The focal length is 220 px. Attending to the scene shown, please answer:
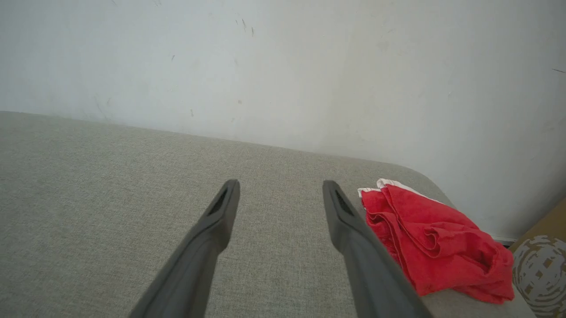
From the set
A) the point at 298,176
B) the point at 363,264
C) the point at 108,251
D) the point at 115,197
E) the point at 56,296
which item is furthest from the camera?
the point at 298,176

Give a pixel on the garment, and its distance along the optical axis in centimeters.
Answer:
(436, 238), 22.2 centimeters

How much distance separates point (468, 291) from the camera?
0.22m

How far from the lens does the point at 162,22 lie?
441mm

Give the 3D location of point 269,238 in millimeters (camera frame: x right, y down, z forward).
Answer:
(-14, 90, 244)

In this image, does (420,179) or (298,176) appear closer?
(298,176)

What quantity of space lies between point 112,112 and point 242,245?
56.2 cm

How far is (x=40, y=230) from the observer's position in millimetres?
214

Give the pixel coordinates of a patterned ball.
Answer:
[541,274]

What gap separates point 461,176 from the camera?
1.892 ft

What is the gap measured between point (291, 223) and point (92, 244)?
20.8 cm

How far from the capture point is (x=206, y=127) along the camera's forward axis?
1.841 feet

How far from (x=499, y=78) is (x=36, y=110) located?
1.17 m

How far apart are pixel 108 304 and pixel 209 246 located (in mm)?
182

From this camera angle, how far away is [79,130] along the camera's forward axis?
15.71 inches

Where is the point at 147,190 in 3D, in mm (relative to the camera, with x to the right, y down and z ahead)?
(-173, 43, 280)

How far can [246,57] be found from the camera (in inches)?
18.33

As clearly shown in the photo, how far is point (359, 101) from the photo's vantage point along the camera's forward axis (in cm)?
49.5

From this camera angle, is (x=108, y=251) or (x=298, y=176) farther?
(x=298, y=176)
